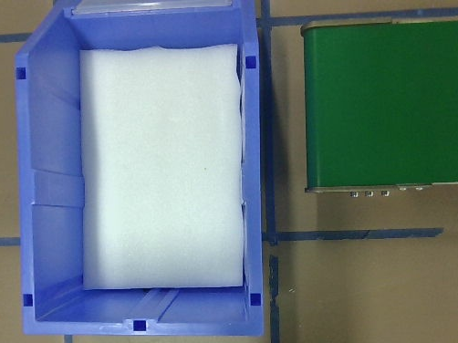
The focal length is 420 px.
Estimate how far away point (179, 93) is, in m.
0.442
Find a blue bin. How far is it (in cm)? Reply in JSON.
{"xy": [58, 307], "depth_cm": 38.9}
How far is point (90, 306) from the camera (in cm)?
40.2
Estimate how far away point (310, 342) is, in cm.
46.7
